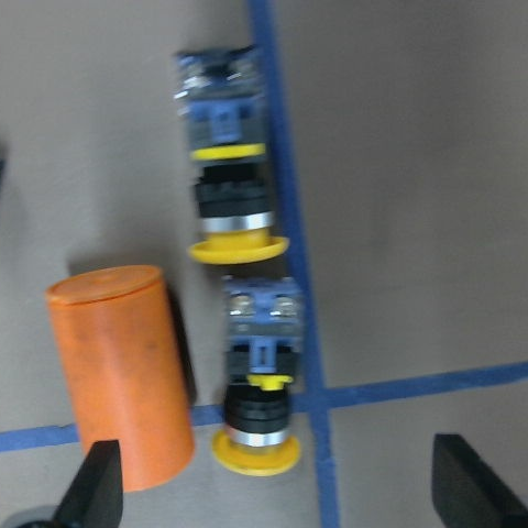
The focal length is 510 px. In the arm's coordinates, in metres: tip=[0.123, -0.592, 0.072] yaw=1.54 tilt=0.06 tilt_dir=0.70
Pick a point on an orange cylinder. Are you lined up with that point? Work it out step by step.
Orange cylinder: pixel (111, 314)
Going straight down, the gripper lands at: (259, 390)
Offset right in the picture ~ -0.055 m
Offset up in the picture ~ 0.036 m
Picture right, in the arm's axes = (cos(yaw), sin(yaw)) = (cos(1.54), sin(1.54)) = (0.031, 1.000)
Picture up, in the arm's axes = (-sin(yaw), cos(yaw)) = (-1.000, 0.031)
Move = offset right * picture right + offset up * picture up = -0.055 * (0.031, 1.000) + 0.036 * (-1.000, 0.031) = (-0.038, -0.054) m
New position = tip + move = (0.123, -0.592) + (-0.038, -0.054) = (0.085, -0.646) m
Length of the move = sqrt((-0.038)**2 + (-0.054)**2) = 0.066 m
Lined up (within 0.02 m)? 0.066 >= 0.02, so no
